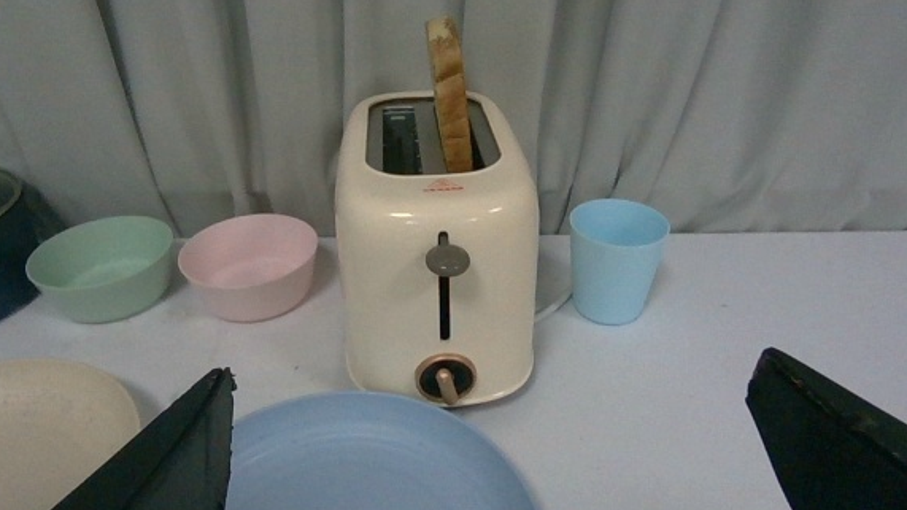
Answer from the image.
Prompt: In the image from the wrist camera, what shift lines the gripper up on the cream-beige plate at pixel x=3, y=436?
Response: left 284 mm, down 260 mm

Prompt: How far left/right must the TCP travel to sit in line with the light blue cup?
Response: right 144 mm

Prompt: whats the distance gripper tips -> the blue plate at pixel x=367, y=496
Response: approx. 308 mm

